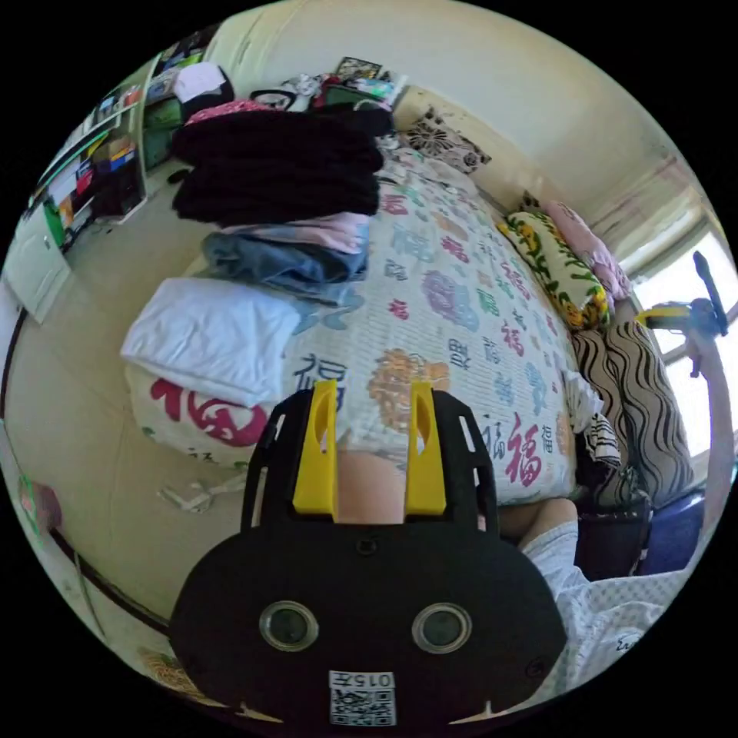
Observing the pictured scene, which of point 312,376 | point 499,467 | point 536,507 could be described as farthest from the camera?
point 536,507

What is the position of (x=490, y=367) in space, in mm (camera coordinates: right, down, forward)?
(405, -33, 681)

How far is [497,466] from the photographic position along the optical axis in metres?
0.56

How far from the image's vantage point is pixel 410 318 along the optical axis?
23.93 inches

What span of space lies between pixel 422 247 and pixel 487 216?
1.42m

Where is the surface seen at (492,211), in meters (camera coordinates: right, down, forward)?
(1.279, -1.774, 1.685)

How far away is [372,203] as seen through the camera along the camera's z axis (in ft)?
0.85

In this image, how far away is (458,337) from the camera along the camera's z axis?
2.173ft

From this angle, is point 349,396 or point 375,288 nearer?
point 349,396

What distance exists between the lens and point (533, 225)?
1.35 metres

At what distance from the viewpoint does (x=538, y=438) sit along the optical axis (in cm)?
69.0

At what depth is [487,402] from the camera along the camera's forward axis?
627 mm

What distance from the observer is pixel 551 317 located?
124.9 cm

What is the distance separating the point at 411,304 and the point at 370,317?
155mm

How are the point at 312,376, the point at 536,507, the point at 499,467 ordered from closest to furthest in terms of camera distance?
the point at 312,376 → the point at 499,467 → the point at 536,507

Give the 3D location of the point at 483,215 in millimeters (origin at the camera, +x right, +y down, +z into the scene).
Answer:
(971, -1420, 1434)

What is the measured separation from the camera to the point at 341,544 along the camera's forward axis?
4.6 cm

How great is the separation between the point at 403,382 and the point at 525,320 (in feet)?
2.94

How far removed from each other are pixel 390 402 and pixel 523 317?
94.0cm

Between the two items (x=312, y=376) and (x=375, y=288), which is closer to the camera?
(x=312, y=376)

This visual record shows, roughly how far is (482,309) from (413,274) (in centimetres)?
32.2

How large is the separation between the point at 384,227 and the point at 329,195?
60.3cm

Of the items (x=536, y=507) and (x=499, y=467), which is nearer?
(x=499, y=467)
